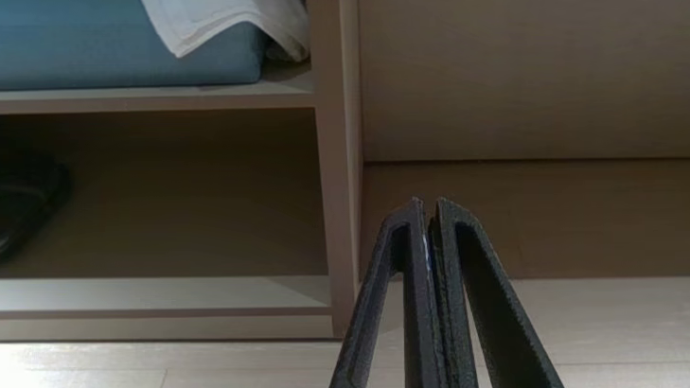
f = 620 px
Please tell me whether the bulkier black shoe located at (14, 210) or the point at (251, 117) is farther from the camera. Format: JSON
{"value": "point at (251, 117)"}

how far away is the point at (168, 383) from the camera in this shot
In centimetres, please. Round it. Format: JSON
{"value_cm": 93}

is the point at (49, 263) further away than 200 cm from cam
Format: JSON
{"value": false}

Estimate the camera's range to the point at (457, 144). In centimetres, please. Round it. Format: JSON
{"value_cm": 136}

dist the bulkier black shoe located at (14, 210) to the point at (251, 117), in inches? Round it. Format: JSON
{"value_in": 19}

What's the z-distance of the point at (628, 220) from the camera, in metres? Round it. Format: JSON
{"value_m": 1.18}

